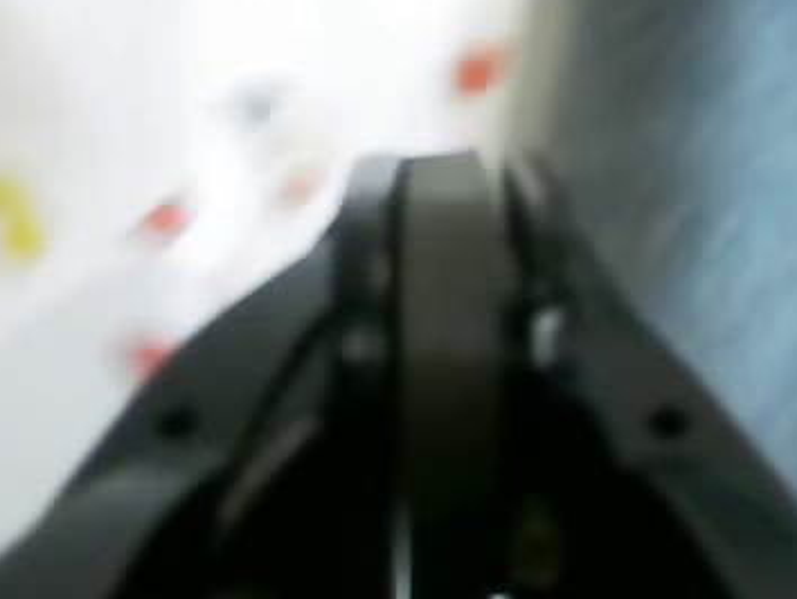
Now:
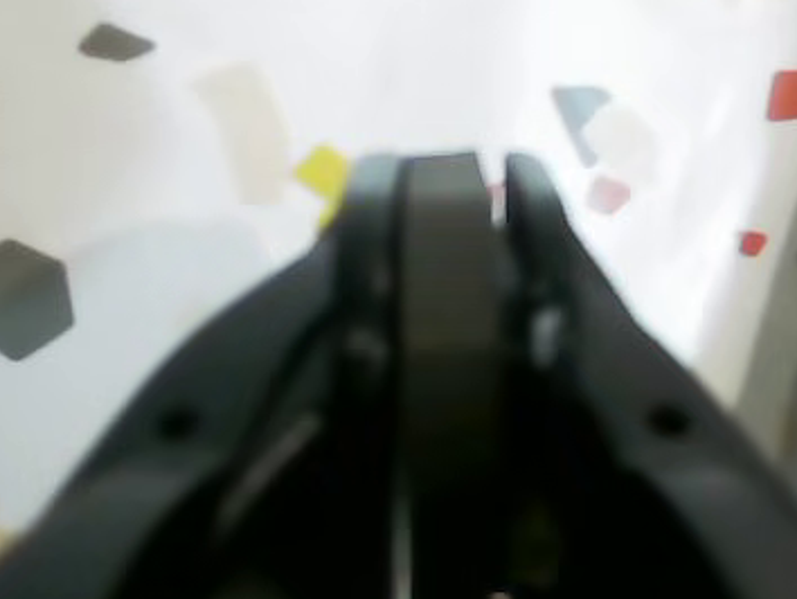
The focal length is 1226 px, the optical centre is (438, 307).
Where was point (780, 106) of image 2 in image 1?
[460, 86]
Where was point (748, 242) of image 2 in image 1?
hidden
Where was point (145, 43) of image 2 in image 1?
out of view
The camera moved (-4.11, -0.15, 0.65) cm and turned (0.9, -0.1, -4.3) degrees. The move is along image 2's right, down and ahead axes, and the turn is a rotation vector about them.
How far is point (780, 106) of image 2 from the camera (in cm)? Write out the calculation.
Match in image 1: (460, 86)
Lens distortion: small
Without the rotation = (460, 86) rotated by (-0.9, 0.1, 4.3) degrees = (478, 108)
Parallax in x = 478 - 780 = -302 px
Pixels from centre = 478 - 438 = 40 px
Depth = (focal length · move right - pixels from centre · move ahead) / parallax = (1226 · (-4.11) - 40 · 0.65) / (-302) = (-5038.86 - 26) / (-302) = -5064.86 / (-302) = 16.8 cm
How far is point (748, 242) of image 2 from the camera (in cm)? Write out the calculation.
Match in image 1: hidden, so can't triangulate
Estimated depth ≈ 16.8 cm
